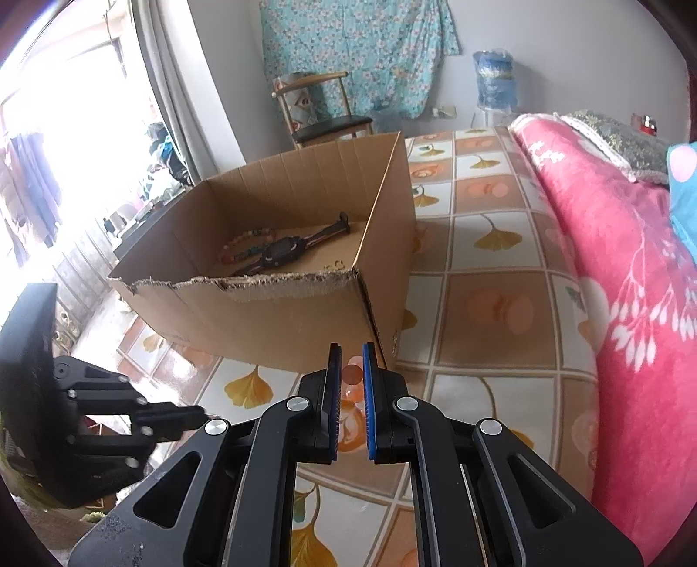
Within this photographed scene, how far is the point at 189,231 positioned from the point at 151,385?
21.1 centimetres

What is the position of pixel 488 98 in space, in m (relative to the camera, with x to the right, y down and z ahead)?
(0.789, -1.111, 1.144)

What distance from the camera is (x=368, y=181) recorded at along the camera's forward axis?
0.293 metres

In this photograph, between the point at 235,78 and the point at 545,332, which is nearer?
the point at 545,332

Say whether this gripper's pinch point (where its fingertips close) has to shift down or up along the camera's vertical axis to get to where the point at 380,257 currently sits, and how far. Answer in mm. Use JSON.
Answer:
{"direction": "up", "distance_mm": 51}

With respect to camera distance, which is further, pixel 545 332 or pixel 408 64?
pixel 408 64

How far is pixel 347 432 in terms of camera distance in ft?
0.528

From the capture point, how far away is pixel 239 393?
0.654ft

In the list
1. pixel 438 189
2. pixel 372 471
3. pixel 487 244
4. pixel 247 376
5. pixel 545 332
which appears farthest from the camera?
pixel 438 189

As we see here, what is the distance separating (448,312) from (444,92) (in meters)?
1.794

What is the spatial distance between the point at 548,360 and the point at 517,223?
0.534ft

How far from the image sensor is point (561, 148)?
0.312 meters

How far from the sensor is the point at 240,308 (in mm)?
143

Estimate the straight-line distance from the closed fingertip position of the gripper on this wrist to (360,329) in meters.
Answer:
0.015

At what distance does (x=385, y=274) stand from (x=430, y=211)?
20.9 cm

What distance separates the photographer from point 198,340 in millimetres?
214

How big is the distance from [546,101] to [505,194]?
5.859 feet

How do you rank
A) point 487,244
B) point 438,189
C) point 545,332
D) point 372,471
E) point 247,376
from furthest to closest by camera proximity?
point 438,189 → point 487,244 → point 247,376 → point 545,332 → point 372,471

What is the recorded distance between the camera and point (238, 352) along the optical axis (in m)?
0.204

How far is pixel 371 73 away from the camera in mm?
1354

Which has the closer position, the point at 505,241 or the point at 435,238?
the point at 505,241

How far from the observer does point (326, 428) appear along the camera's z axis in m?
0.069

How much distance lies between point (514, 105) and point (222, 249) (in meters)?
1.726

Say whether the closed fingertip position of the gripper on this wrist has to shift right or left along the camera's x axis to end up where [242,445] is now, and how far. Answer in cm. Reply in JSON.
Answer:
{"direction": "left", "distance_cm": 3.3}

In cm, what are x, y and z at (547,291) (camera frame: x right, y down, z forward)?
(16.2, 0.5, 18.3)

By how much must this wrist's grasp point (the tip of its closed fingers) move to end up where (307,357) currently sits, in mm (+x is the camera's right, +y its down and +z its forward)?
(-33, 12, 43)

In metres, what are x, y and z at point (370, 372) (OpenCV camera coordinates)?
(0.005, 0.032, 0.094)
